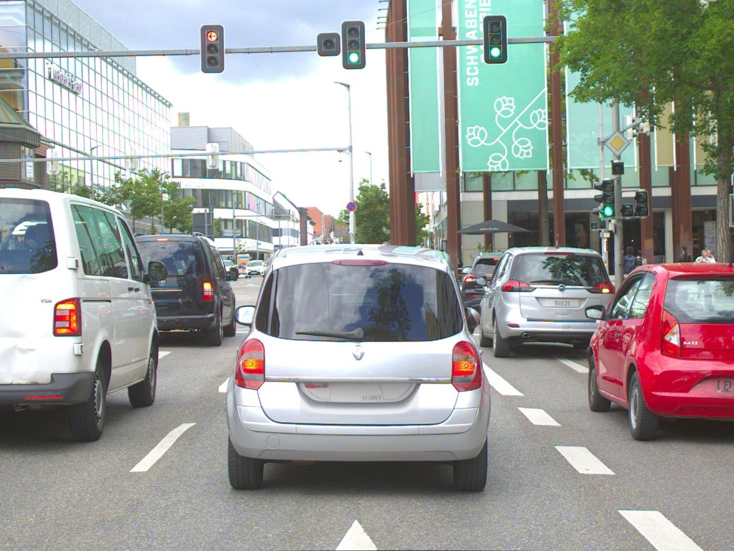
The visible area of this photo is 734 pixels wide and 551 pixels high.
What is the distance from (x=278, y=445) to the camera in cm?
934

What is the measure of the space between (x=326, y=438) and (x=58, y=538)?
168 centimetres

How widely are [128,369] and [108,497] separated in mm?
3440

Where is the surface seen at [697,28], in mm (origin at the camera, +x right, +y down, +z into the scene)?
(4883, -3634, 23182)

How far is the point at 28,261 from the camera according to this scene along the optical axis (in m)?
12.1

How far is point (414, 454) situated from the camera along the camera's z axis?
366 inches

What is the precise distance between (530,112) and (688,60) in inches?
1581

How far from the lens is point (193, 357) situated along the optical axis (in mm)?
22974

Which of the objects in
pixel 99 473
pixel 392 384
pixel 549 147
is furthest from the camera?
pixel 549 147

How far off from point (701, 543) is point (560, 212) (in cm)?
6234

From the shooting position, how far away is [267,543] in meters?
8.32

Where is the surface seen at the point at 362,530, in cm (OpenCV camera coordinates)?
(-3, 141, 875)

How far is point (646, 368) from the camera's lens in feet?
42.1

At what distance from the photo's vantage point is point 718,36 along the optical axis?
21896 millimetres

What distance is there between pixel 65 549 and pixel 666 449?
5838mm

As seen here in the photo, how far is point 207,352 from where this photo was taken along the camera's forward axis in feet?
78.9

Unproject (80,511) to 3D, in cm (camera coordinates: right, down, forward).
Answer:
(-168, 137, 922)

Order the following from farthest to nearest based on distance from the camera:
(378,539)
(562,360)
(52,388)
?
(562,360) > (52,388) > (378,539)

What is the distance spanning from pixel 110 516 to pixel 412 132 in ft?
183

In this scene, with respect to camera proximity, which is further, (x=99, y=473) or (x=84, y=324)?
(x=84, y=324)

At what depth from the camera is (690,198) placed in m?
79.2
